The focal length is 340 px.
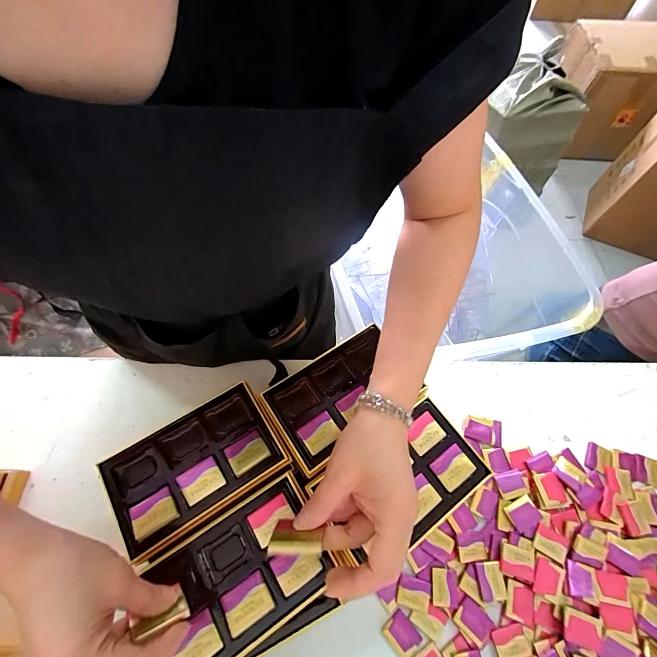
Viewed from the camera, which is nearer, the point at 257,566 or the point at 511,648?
the point at 257,566

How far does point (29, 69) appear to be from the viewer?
0.13m

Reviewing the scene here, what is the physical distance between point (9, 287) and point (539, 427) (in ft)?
3.61

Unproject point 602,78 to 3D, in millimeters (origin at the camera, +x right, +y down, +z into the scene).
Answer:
(1386, -1263, 1717)

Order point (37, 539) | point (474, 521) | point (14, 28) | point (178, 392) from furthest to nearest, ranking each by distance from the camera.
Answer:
point (178, 392), point (474, 521), point (37, 539), point (14, 28)

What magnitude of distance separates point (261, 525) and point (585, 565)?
41.8cm

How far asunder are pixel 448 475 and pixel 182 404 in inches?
15.92

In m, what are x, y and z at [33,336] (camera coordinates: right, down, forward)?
(-0.702, 0.019, 0.808)

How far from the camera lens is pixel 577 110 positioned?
144.9 cm

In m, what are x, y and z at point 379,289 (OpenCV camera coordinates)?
(0.140, -0.106, 0.930)

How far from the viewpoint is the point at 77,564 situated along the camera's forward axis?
22.9 cm

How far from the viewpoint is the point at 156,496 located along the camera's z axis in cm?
32.9

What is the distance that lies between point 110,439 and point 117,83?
20.17 inches

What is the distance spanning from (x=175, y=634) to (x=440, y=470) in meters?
0.26

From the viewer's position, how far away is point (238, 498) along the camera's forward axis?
1.114 ft

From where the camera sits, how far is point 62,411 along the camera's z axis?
524mm

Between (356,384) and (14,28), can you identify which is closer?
(14,28)

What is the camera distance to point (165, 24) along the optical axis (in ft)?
0.42

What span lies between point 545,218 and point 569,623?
74.4 centimetres

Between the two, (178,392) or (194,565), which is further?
(178,392)

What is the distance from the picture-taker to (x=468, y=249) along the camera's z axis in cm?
31.4

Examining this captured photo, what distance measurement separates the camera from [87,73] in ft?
0.45

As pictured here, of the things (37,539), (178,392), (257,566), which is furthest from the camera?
(178,392)
